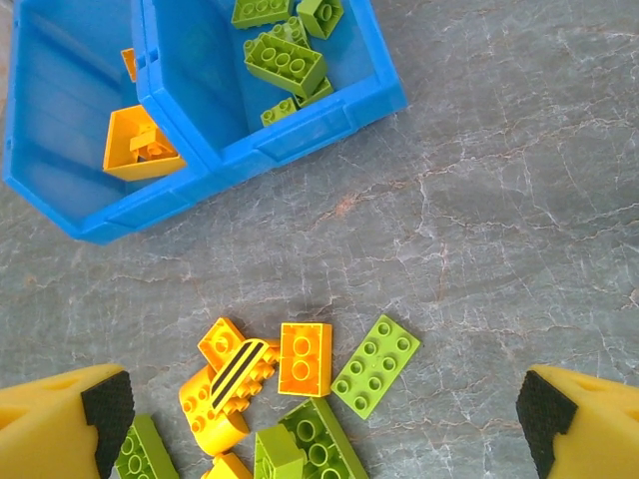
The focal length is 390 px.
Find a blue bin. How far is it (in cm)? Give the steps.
Location: (198, 90)
Endpoints: (7, 121), (370, 121)
Span in the image = 370 - 7 = 363 px
True span: about 29.8 cm
Depth = focal length * true span / span in the image = 390 * 29.8 / 363 = 32.0 cm
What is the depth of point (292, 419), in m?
0.264
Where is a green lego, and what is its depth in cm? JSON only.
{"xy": [143, 459], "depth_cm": 29.9}
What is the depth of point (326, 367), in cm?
26.8
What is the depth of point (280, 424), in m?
0.255
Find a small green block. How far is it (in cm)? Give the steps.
Location: (386, 348)
Endpoints: (346, 404), (401, 328)
Span in the image = sqrt((401 - 346)^2 + (404 - 328)^2) = 94 px
True span: about 6.3 cm
Depth = focal length * true span / span in the image = 390 * 6.3 / 94 = 26.1 cm
